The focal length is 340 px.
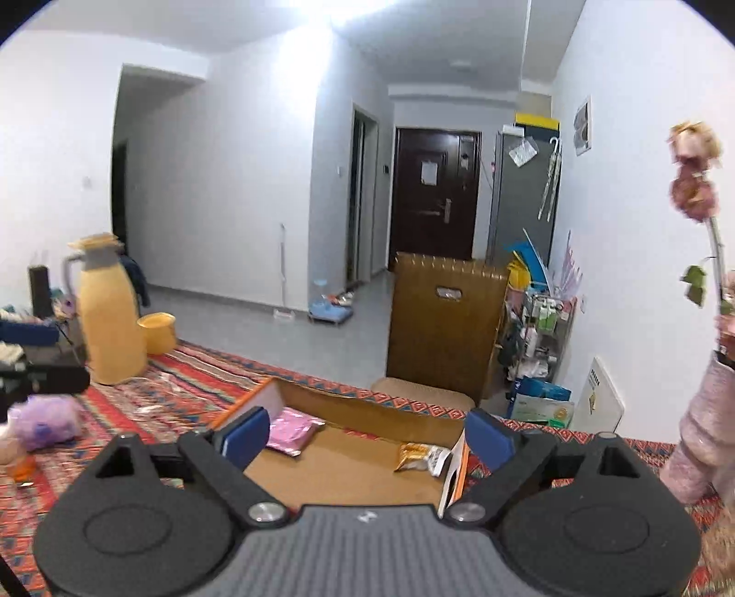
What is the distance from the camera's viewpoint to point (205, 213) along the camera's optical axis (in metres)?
3.019

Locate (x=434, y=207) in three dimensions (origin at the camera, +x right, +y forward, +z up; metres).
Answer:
(0.889, 4.426, 1.701)

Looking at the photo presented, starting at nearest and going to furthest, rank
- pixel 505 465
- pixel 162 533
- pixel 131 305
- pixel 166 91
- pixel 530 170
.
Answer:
pixel 162 533
pixel 505 465
pixel 131 305
pixel 530 170
pixel 166 91

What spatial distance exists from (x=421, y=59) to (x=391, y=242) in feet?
8.605

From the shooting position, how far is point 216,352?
2.524 feet

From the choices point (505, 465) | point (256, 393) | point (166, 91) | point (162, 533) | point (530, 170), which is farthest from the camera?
point (166, 91)

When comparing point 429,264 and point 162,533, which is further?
point 429,264

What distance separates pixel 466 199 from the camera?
425.3 cm

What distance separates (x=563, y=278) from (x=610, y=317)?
38.07 inches

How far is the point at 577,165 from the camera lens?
5.680 feet

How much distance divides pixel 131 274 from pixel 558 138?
3.524 metres

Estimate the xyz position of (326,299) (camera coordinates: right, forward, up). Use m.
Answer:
(-0.404, 3.141, 0.300)

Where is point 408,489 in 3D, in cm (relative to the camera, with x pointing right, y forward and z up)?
(5.3, 43.2, -21.6)

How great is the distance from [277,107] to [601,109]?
96.95 inches

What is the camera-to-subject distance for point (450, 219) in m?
4.421

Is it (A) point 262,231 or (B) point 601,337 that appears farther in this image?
(A) point 262,231

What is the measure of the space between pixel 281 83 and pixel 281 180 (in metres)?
0.924

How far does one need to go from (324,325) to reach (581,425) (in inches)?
87.28

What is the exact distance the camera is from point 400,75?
334.9 centimetres

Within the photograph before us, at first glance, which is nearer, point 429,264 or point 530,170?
point 429,264

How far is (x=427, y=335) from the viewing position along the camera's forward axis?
1.177 meters

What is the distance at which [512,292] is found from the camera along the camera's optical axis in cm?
239.3

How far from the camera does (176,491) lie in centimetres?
5.5
